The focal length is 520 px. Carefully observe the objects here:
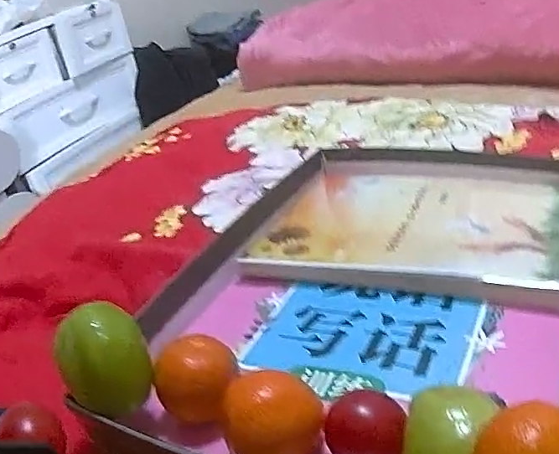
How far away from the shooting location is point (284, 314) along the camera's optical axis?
28.3cm

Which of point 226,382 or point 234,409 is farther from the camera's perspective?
point 226,382

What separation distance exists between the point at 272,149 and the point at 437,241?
257 millimetres

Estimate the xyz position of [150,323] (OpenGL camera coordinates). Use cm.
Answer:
(-7.2, -5.0, -27.4)

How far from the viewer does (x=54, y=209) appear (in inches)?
21.43

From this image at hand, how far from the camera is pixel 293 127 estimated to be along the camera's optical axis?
55.8 cm

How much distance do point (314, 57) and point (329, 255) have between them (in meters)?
0.591

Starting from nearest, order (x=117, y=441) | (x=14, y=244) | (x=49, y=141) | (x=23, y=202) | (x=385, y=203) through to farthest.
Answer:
(x=117, y=441), (x=385, y=203), (x=14, y=244), (x=23, y=202), (x=49, y=141)

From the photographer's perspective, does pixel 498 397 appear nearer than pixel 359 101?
Yes

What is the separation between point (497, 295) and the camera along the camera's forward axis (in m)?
0.251

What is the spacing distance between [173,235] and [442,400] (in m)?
0.282

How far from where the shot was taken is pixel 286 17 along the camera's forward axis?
92.7 cm

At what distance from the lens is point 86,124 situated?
150.0cm

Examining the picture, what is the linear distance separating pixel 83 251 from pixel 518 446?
384 mm

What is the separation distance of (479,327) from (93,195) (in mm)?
444

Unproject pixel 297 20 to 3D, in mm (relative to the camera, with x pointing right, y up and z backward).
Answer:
(21, 387, -901)

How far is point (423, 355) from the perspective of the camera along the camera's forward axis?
22.9 cm

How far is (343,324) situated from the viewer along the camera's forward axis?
26.3cm

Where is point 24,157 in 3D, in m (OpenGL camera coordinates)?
(-0.717, 0.235, -1.333)

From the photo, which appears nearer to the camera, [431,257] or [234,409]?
[234,409]

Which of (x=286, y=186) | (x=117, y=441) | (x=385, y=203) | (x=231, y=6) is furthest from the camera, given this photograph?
(x=231, y=6)

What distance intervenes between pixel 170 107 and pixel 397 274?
1.550 metres

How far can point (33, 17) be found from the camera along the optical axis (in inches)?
52.46
